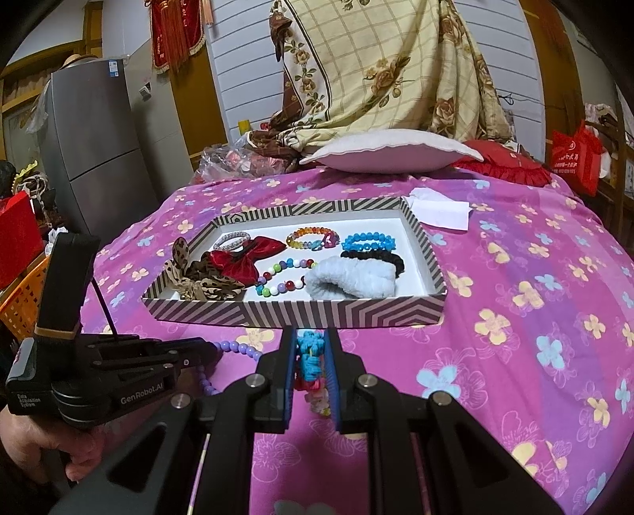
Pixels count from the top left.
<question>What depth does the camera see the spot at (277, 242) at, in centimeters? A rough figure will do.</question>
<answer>About 34 cm</answer>
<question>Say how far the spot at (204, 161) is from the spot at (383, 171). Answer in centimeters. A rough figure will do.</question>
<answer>About 70 cm</answer>
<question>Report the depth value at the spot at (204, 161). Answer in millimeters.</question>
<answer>About 848 mm</answer>
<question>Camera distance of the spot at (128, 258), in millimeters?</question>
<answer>About 457 mm</answer>
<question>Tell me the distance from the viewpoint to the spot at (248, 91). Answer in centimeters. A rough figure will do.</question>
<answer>About 102 cm</answer>
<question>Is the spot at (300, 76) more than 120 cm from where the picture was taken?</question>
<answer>No</answer>
